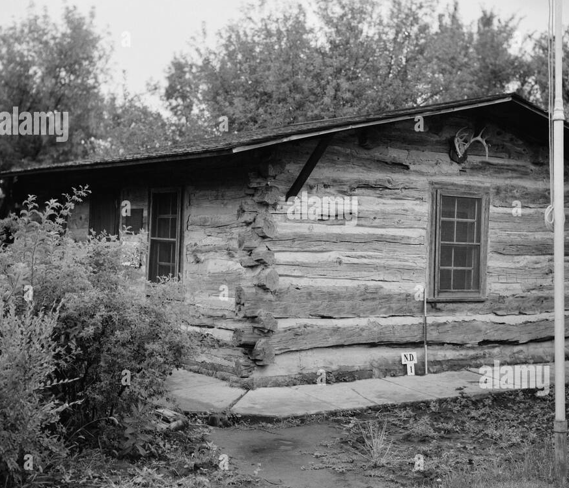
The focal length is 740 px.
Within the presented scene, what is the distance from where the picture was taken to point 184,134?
32.8 meters

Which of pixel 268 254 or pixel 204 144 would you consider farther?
pixel 204 144

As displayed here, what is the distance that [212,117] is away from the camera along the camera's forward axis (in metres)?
30.7

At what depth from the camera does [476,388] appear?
9.73 m

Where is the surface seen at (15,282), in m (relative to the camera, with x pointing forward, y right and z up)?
(6.13, -2.19, -0.32)

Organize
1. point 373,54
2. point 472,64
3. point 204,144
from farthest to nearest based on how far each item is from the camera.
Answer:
point 472,64, point 373,54, point 204,144

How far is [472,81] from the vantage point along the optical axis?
3765 centimetres

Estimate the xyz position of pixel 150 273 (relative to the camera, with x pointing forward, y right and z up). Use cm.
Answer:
(1188, -213, -47)

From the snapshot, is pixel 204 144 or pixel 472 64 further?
pixel 472 64

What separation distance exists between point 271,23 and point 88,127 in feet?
33.1

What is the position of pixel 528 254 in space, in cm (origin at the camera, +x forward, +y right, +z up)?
(1186, 399, -17)

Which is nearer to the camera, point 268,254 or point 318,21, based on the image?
point 268,254

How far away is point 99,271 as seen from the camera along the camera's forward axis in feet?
21.7

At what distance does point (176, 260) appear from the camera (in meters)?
11.2

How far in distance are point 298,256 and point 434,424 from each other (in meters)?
2.99

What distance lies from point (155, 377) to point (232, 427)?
5.54 feet

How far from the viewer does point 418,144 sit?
10848 mm

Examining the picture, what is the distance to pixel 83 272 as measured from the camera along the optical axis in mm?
6324

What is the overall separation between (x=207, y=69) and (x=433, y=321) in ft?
78.7

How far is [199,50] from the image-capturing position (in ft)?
113

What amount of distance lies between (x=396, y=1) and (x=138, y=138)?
43.6ft

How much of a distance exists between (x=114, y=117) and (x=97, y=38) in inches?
177

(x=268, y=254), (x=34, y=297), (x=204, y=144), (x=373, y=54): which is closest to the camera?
(x=34, y=297)
